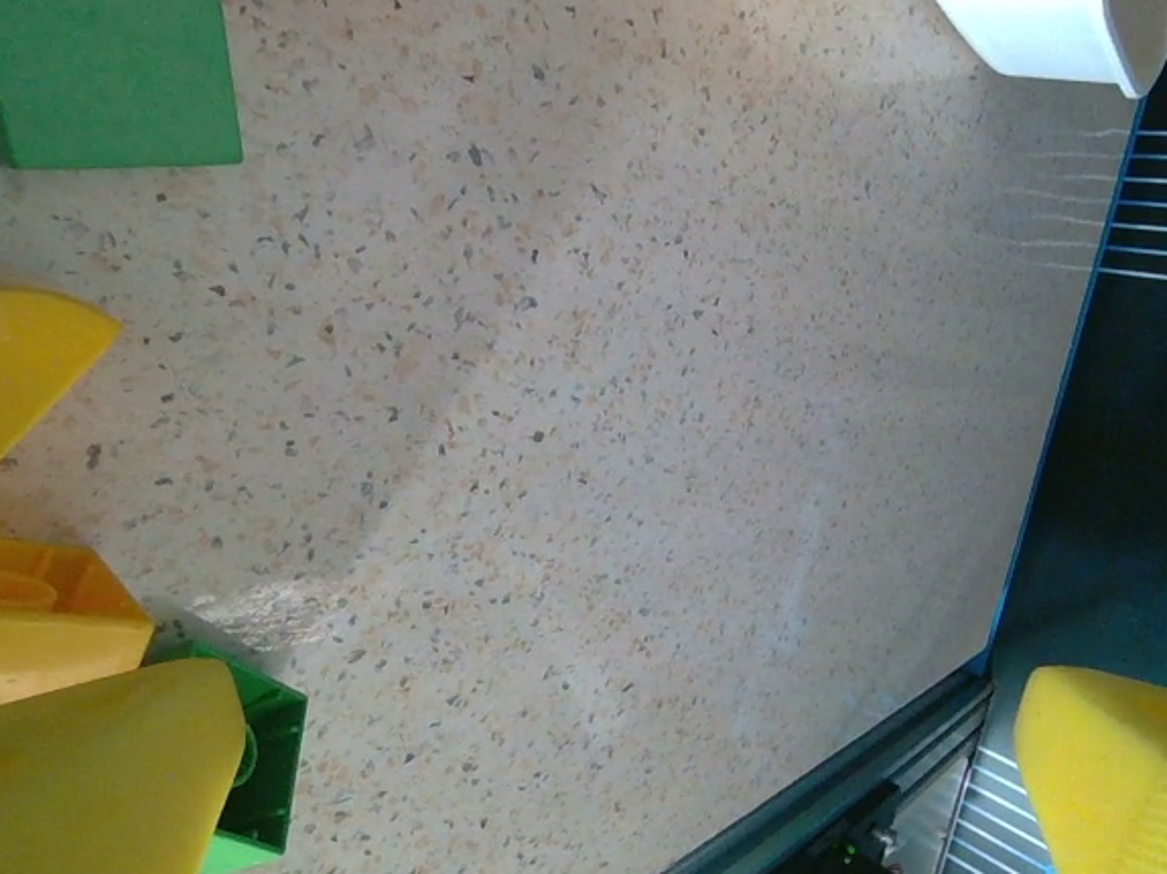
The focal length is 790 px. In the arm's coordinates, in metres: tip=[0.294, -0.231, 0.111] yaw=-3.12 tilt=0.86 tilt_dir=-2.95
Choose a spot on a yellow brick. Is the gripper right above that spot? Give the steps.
Yellow brick: at (37, 607)
Spot straight below the gripper: (248, 475)
Offset right in the image ≈ -0.042 m
Offset up in the image ≈ 0.002 m
Image right, in the arm's axes = (cos(yaw), sin(yaw)) = (cos(-3.12), sin(-3.12)) = (-1.000, -0.022)
Image up, in the arm's axes = (-sin(yaw), cos(yaw)) = (0.022, -1.000)
Move = offset right · image right + offset up · image up = -0.042 · (-1.000, -0.022) + 0.002 · (0.022, -1.000) = (0.042, -0.001) m
New position = tip + move = (0.294, -0.231) + (0.042, -0.001) = (0.336, -0.232) m
Length of the move = √(0.042² + (-0.001)²) = 0.042 m
Lined up (within 0.02 m)? 0.042 ≥ 0.02, so no
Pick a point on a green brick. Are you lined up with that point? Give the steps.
Green brick: at (258, 773)
Spot straight below the gripper: (248, 475)
Offset right in the image ≈ -0.016 m
Offset up in the image ≈ -0.051 m
Image right, in the arm's axes = (cos(yaw), sin(yaw)) = (cos(-3.12), sin(-3.12)) = (-1.000, -0.022)
Image up, in the arm's axes = (-sin(yaw), cos(yaw)) = (0.022, -1.000)
Move = offset right · image right + offset up · image up = -0.016 · (-1.000, -0.022) + (-0.051) · (0.022, -1.000) = (0.015, 0.051) m
New position = tip + move = (0.294, -0.231) + (0.015, 0.051) = (0.309, -0.180) m
Length of the move = √(0.015² + 0.051²) = 0.053 m
Lined up (within 0.02 m)? 0.053 ≥ 0.02, so no
